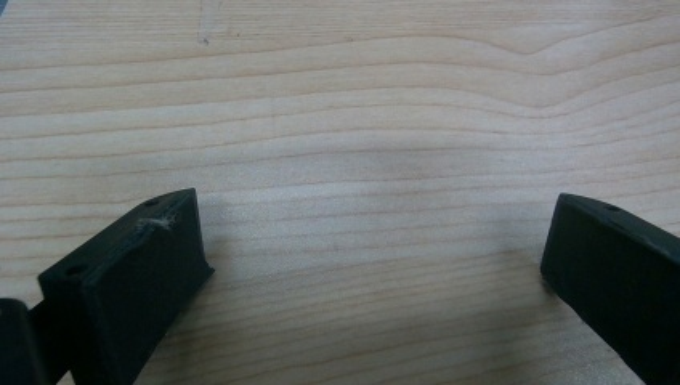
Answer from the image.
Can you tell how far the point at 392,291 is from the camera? From the viewpoint of this photo, the point at 392,291 is 96 millimetres away.
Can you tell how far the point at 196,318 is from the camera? From the viewpoint of this photo, the point at 196,318 is 94 millimetres away.
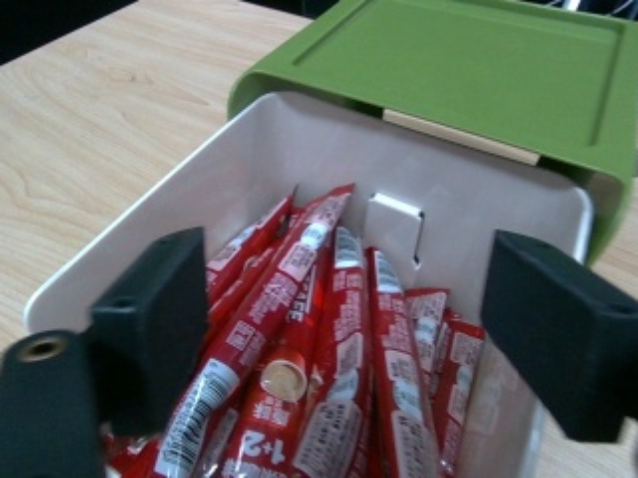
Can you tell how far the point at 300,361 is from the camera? From the viewpoint of this photo, the point at 300,361 is 148 millimetres away.
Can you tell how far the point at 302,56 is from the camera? From the viewpoint of this photo, the point at 302,56 is 182 millimetres away.
